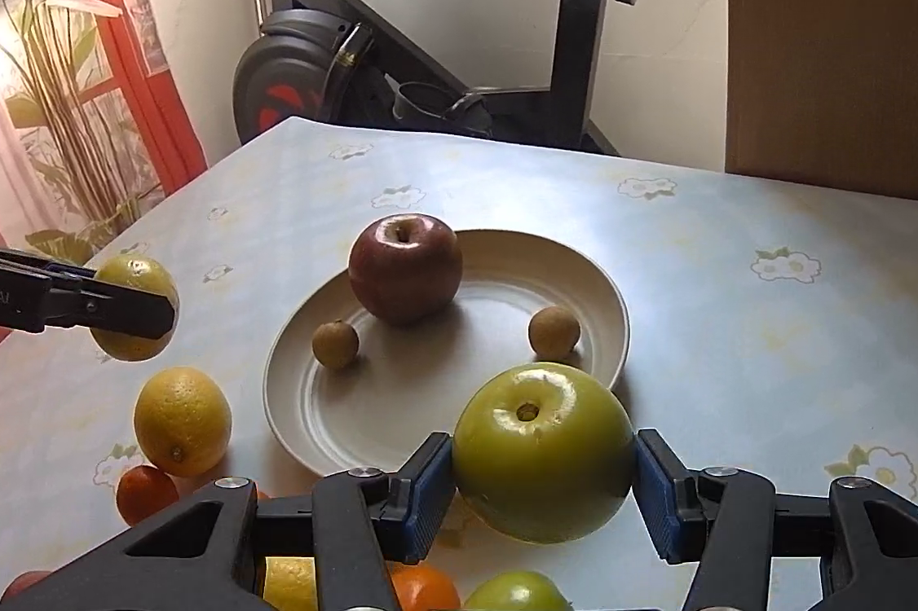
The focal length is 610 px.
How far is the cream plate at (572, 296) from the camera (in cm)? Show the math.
Actual span ~ 20.0 cm
Edges: (264, 409), (610, 279)
Apparent span = sqrt((610 - 264)**2 + (409 - 279)**2) = 370 px
Depth = focal length * actual span / apparent span = 610 * 20.0 / 370 = 33.0 cm
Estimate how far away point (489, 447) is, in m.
0.129
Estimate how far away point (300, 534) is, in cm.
8.7
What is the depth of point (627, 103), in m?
1.158
